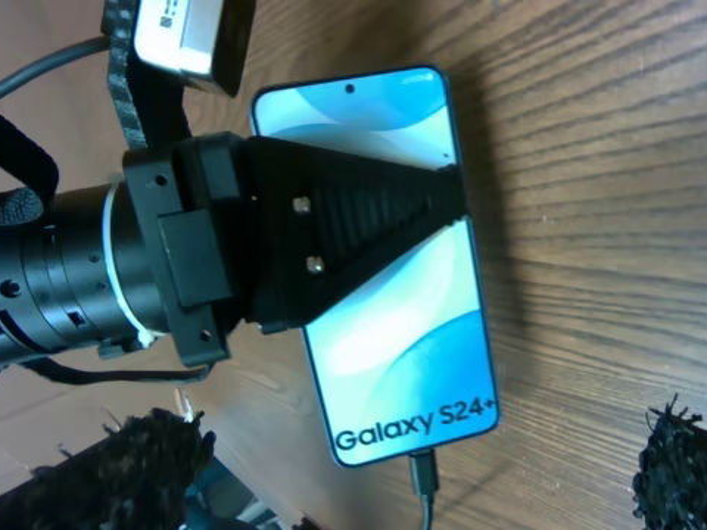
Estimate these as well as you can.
Question: Please say distance from gripper finger tip until the phone.
Answer: 10.0 cm

